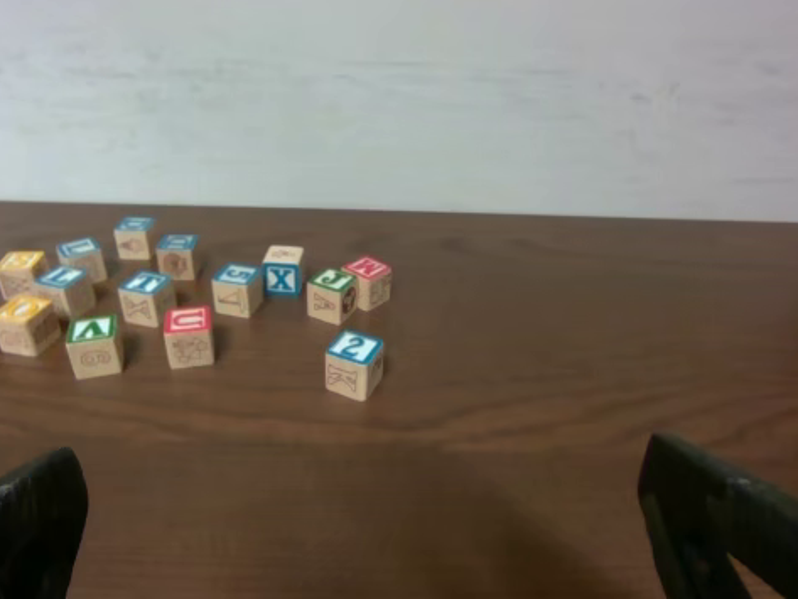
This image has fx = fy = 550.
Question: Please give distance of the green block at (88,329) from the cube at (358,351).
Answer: I'd say 18.0 cm.

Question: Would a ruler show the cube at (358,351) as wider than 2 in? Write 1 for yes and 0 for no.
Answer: 0

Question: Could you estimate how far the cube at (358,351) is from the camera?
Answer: Depth: 34.6 cm.

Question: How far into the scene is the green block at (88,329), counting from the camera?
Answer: The camera is 36.1 cm from the green block at (88,329).

